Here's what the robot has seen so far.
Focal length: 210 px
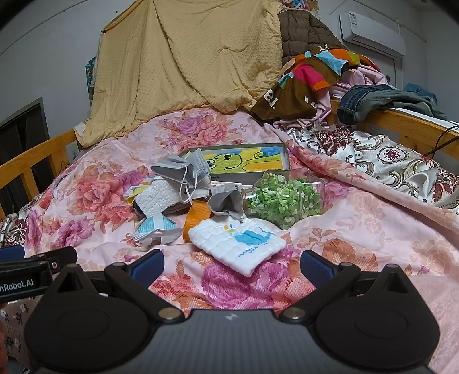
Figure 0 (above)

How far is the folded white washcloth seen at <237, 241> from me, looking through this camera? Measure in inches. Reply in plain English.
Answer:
The distance between the lens and the folded white washcloth seen at <237, 241> is 11.4 inches.
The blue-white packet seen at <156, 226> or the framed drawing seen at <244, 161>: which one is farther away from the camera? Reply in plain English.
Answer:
Of the blue-white packet seen at <156, 226> and the framed drawing seen at <244, 161>, the one with the larger depth is the framed drawing.
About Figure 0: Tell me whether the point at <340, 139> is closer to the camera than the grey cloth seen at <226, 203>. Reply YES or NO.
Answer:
NO
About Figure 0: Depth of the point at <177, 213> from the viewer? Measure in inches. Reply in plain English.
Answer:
The point at <177, 213> is at a depth of 16.0 inches.
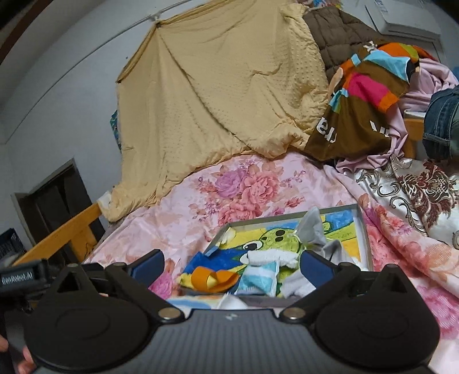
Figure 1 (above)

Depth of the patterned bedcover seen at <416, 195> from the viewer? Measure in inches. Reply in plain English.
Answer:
The patterned bedcover seen at <416, 195> has a depth from the camera of 11.5 inches.
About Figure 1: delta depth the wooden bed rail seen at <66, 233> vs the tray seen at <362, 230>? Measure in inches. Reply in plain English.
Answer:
With the tray seen at <362, 230> set to zero depth, the wooden bed rail seen at <66, 233> sits at 7.8 inches.
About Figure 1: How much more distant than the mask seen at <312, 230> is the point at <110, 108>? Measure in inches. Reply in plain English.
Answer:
Subtracting the depth of the mask seen at <312, 230> from that of the point at <110, 108> gives 34.0 inches.
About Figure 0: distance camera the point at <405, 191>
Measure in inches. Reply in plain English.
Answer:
The distance from the camera to the point at <405, 191> is 12.6 inches.
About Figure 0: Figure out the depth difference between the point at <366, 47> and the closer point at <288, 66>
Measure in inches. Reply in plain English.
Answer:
From the camera, the point at <366, 47> is more distant than the point at <288, 66> by 15.3 inches.
